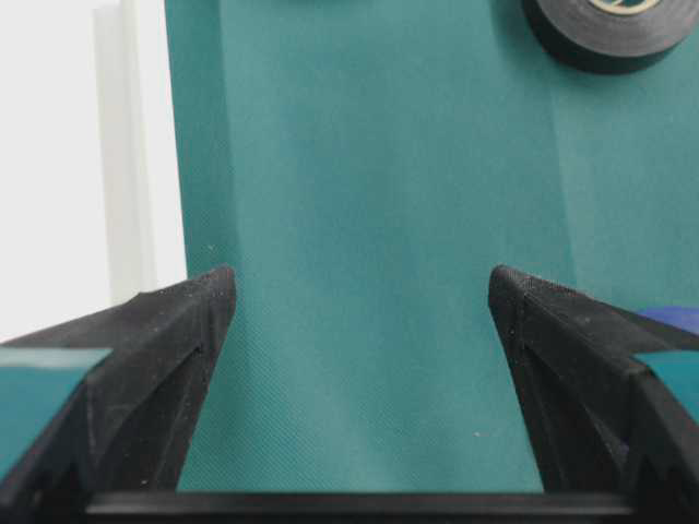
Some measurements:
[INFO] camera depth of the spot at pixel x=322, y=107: 11.1 inches
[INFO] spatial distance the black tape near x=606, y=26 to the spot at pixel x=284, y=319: 6.5 inches
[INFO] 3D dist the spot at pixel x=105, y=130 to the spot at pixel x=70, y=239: 1.8 inches
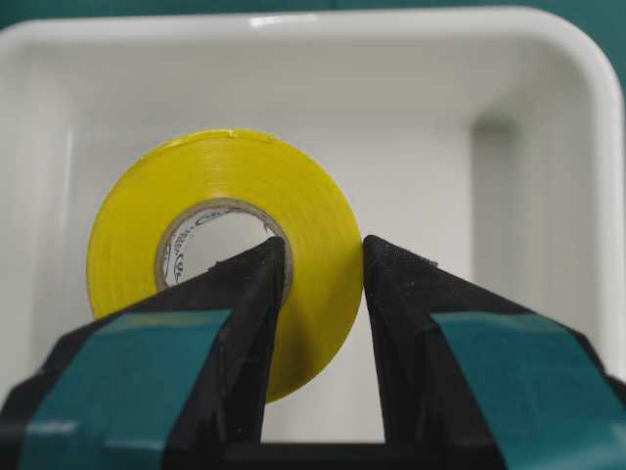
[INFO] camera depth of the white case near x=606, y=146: 7.2 inches
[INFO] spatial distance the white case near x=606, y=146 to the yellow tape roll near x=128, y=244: 5.5 inches
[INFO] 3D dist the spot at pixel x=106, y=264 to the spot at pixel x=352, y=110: 4.7 inches
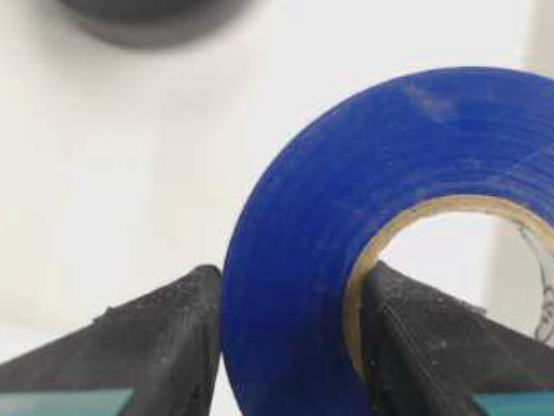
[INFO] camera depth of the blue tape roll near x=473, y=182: 5.8 inches
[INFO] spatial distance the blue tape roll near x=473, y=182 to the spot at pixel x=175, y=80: 6.0 inches
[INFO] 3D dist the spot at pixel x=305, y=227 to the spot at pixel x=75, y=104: 6.0 inches
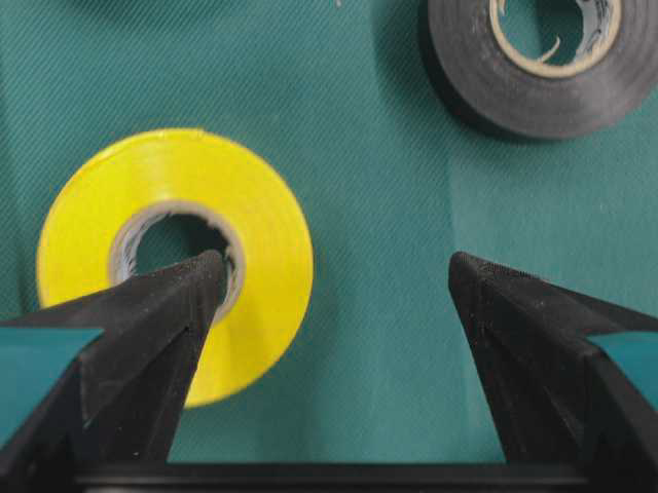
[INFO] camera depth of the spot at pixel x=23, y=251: 7.6 inches
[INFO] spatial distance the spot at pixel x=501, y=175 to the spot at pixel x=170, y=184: 3.9 inches
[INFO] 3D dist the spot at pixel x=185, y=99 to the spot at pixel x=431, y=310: 3.8 inches
